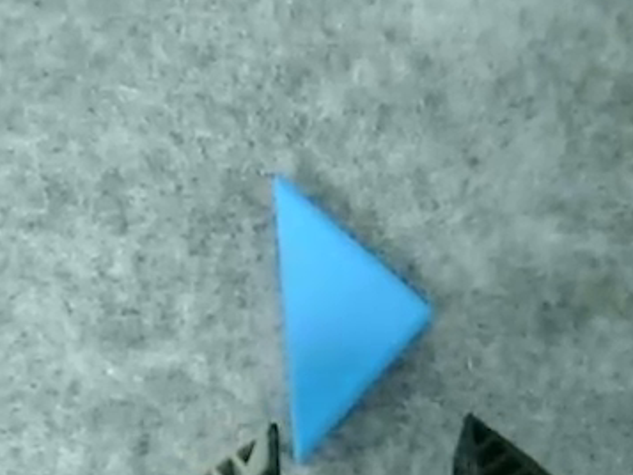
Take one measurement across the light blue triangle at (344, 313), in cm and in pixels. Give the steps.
Actual size ≈ 2.3 cm
Edge pixels: (283, 319), (429, 307)
Size in the image = √((429 - 283)² + (319 - 307)²) = 146 px
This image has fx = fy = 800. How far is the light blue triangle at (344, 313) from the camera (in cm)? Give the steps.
Depth = focal length · actual size / size in the image = 800 · 2.3 / 146 = 12.6 cm
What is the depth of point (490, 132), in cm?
13.3
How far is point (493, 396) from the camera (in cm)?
13.5
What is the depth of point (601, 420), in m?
0.135
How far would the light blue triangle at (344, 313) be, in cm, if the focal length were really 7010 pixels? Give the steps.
Depth = focal length · actual size / size in the image = 7010 · 2.3 / 146 = 110.4 cm
